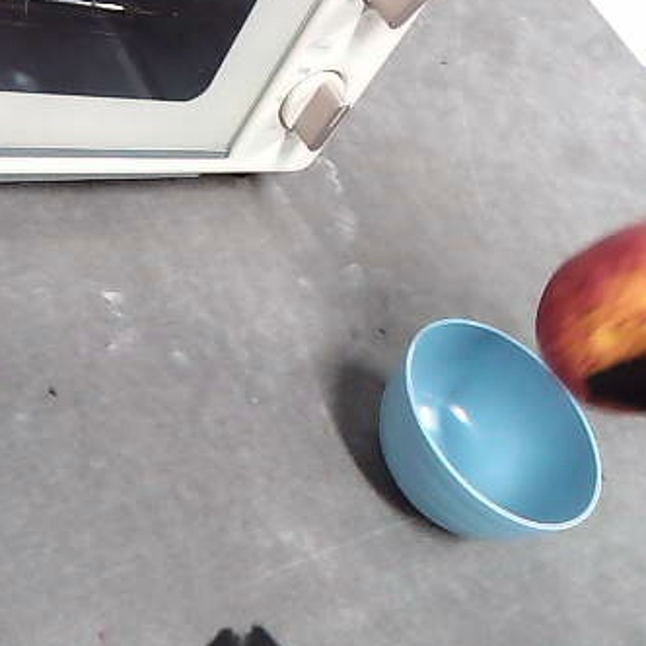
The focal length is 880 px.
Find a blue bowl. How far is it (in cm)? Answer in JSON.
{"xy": [487, 442], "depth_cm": 49.6}
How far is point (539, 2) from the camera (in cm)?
92.5
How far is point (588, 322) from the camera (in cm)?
30.6
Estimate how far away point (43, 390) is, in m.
0.38
